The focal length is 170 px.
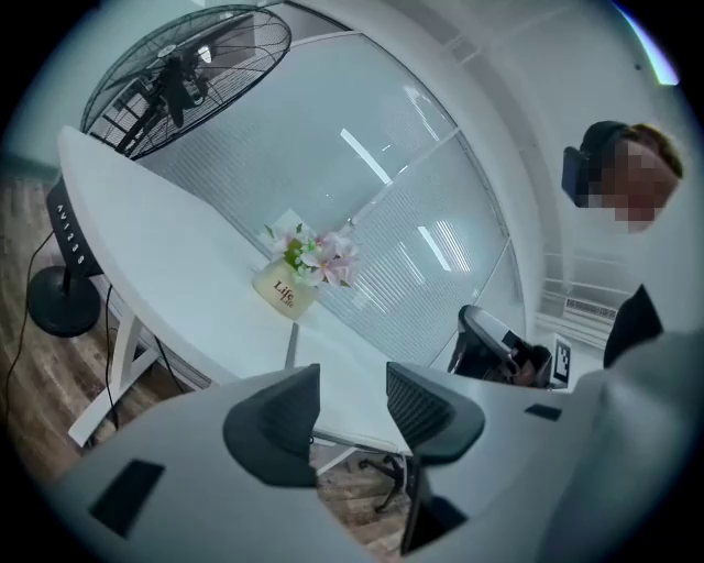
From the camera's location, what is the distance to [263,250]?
0.643 meters

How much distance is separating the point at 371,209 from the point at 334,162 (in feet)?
0.928

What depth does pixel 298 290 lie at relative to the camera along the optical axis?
28.8 cm

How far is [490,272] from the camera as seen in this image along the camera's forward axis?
1.155 metres

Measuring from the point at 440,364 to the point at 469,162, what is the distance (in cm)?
158.5

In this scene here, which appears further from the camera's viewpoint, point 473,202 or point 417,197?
point 473,202

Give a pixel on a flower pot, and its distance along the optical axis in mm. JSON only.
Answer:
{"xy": [287, 291], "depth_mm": 279}

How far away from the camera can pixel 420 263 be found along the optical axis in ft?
3.004

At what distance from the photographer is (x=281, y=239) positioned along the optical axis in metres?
0.249

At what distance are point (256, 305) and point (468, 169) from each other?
1519 mm

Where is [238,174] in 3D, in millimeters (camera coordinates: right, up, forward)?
(-491, 466, 548)

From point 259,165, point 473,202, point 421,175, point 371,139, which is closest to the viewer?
point 259,165

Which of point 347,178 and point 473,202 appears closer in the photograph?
point 347,178

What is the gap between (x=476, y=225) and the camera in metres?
1.035

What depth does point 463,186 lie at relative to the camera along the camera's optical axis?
948mm

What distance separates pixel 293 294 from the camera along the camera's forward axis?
284 millimetres

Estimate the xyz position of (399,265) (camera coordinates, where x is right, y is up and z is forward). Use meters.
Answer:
(0.255, 0.095, 0.876)

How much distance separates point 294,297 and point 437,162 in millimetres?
1163
